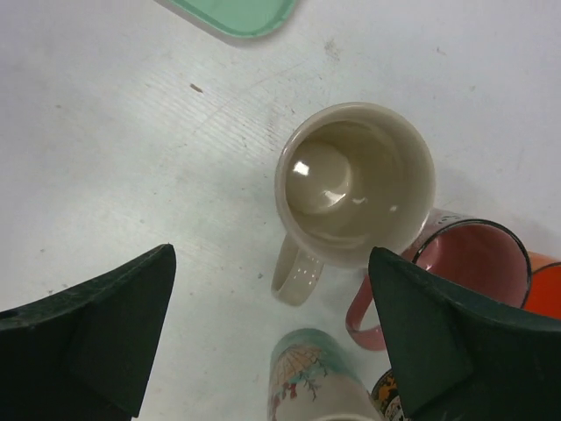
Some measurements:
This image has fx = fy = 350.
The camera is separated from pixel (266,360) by 34.8 cm.
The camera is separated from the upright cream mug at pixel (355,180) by 31.4 cm.
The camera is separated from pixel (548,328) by 5.8 cm.
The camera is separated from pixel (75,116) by 30.7 cm.
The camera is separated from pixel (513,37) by 32.4 cm.
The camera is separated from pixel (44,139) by 30.8 cm.
